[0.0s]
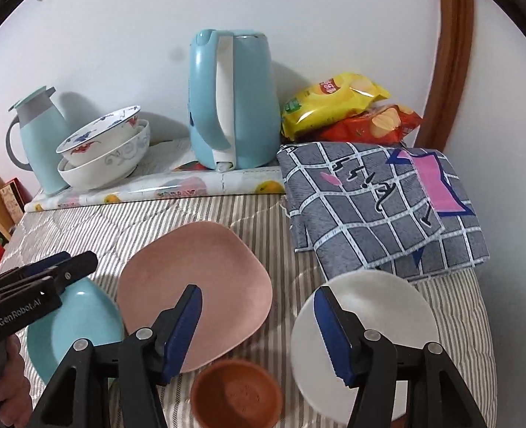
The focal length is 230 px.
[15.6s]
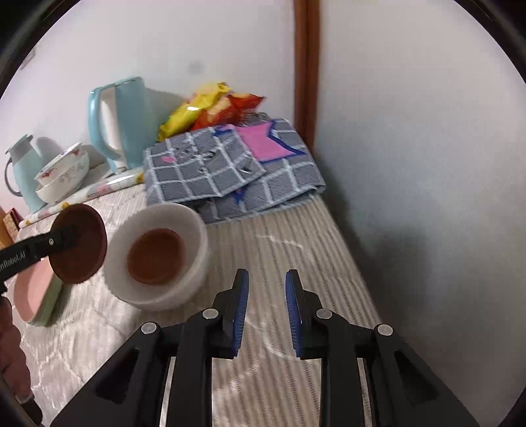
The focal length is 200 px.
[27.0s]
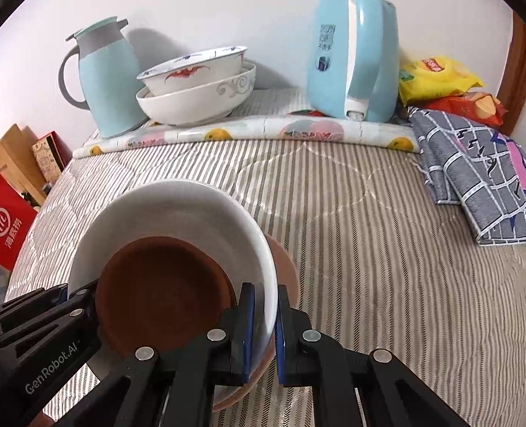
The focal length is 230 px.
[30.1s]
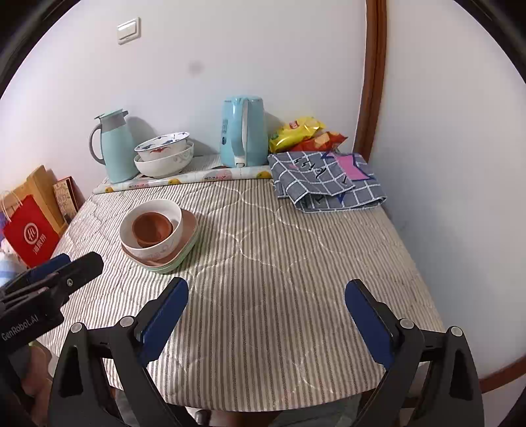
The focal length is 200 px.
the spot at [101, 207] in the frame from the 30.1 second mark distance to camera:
448 mm
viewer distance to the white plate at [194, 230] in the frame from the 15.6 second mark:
201 mm
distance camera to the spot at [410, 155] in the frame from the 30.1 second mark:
448 mm
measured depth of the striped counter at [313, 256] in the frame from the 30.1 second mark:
350 mm
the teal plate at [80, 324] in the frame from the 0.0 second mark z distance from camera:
156 mm
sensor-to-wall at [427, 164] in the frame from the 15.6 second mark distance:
196 mm
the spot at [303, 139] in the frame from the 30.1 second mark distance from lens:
549 mm
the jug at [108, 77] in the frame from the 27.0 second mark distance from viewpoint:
279 mm
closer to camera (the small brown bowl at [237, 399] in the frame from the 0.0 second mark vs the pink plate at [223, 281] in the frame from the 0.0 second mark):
the small brown bowl
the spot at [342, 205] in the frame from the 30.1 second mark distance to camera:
447 mm
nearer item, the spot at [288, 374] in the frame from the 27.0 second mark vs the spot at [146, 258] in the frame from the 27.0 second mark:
the spot at [288, 374] in the frame from the 27.0 second mark
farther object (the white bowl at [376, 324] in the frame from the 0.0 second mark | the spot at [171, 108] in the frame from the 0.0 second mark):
the spot at [171, 108] in the frame from the 0.0 second mark
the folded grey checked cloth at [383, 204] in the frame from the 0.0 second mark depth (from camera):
239 mm
